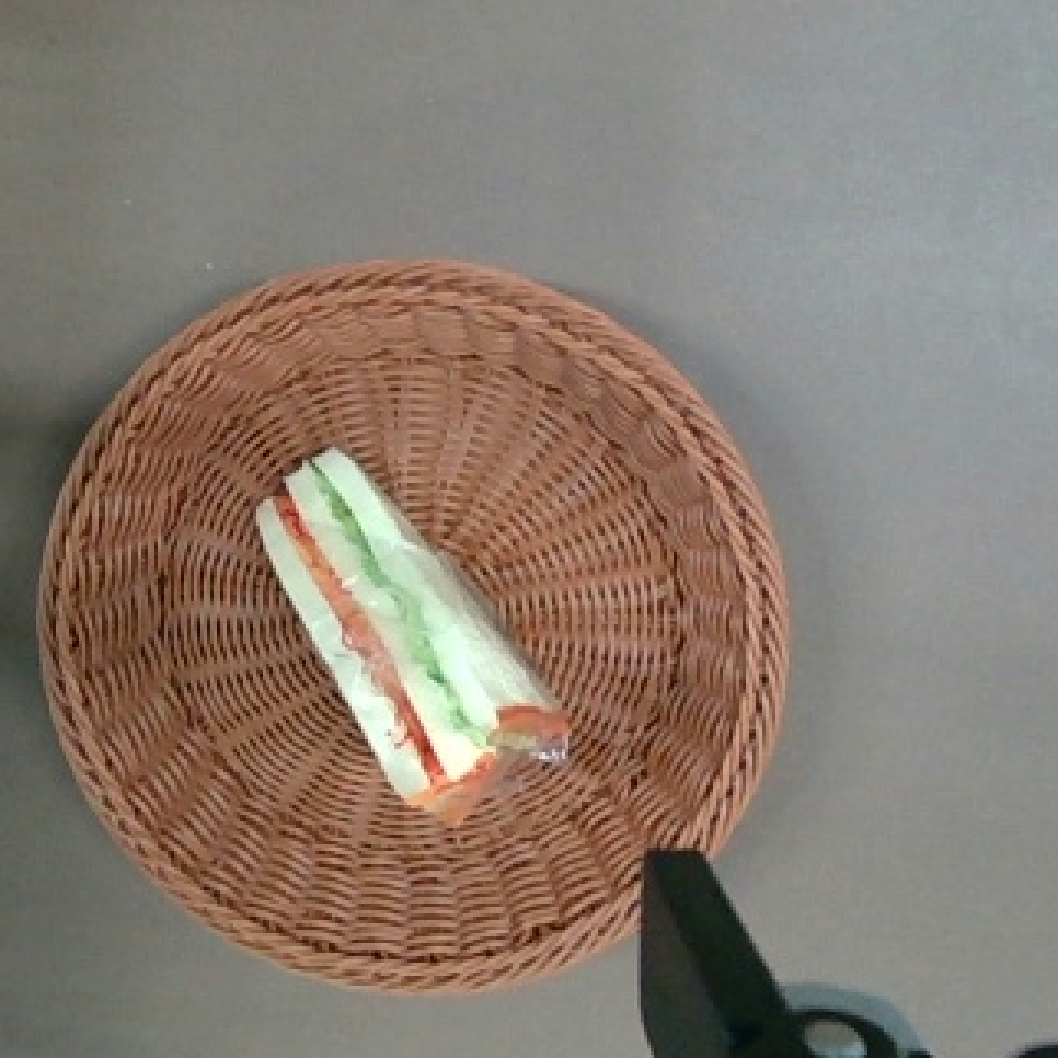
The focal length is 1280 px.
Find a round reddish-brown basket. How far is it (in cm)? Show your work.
Location: (547, 448)
Endpoints: (156, 879), (668, 368)
Size in pixels = sqrt((668 - 156)^2 + (879 - 368)^2) = 723 px
Actual size: about 28.6 cm
Depth = focal length * actual size / size in pixels = 1280 * 28.6 / 723 = 50.6 cm
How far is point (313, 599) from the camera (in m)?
0.471
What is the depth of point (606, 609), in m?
0.522
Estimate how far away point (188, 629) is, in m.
0.540
